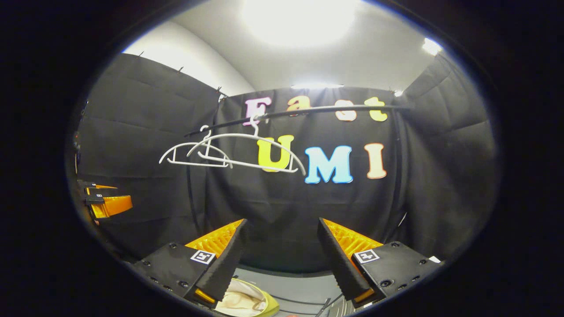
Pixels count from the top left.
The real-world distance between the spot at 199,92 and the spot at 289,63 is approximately 60.9 inches.
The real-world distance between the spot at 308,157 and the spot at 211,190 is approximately 37.6 inches.
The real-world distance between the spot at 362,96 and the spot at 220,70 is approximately 76.7 inches.
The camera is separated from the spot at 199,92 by 40.7 inches.
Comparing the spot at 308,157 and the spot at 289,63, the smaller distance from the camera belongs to the spot at 308,157.
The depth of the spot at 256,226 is 41.0 inches.
